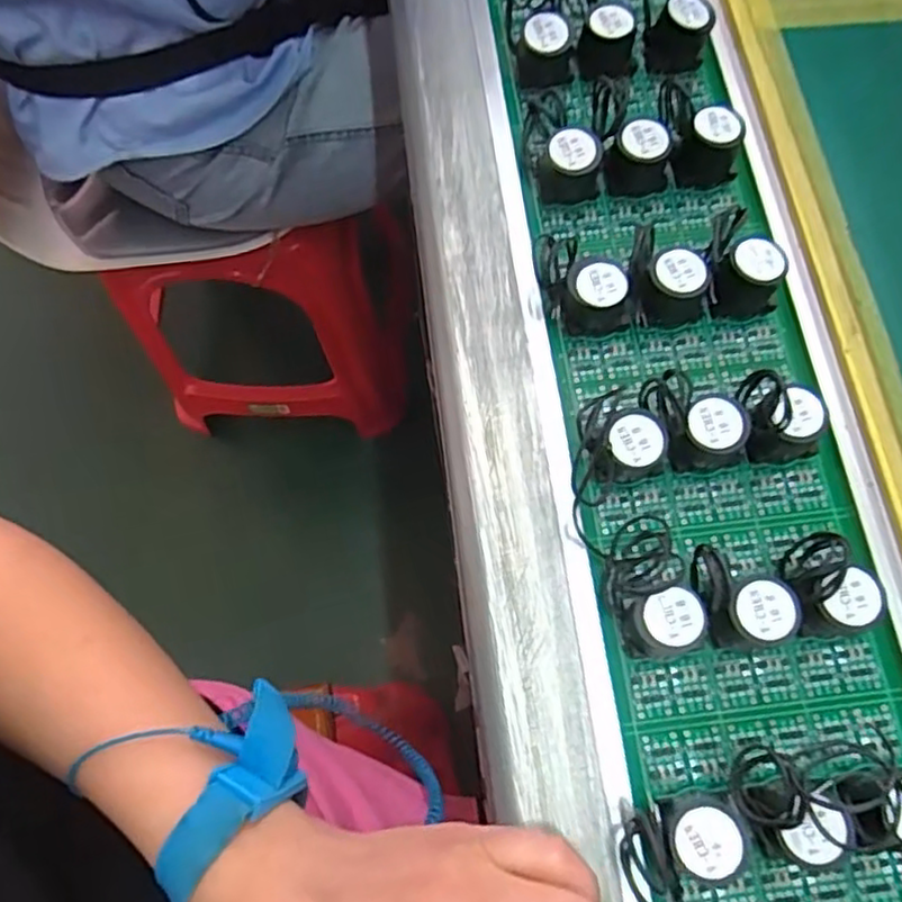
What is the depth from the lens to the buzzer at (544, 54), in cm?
34.7
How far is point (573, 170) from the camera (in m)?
0.316
